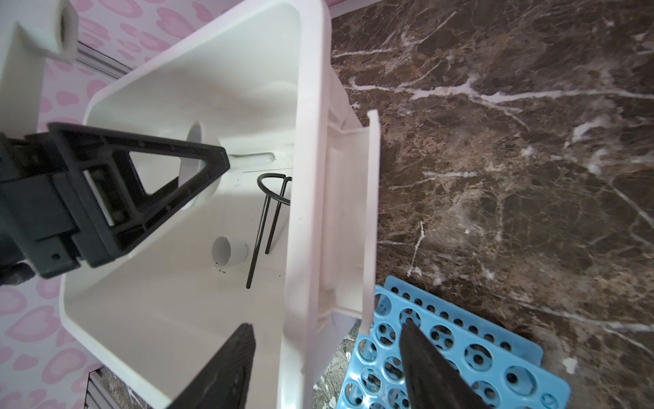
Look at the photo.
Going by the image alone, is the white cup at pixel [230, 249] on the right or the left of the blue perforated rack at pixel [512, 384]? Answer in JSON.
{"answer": "left"}
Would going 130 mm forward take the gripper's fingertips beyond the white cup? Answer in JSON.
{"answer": false}
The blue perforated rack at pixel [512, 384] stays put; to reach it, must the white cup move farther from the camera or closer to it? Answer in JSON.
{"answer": "closer"}
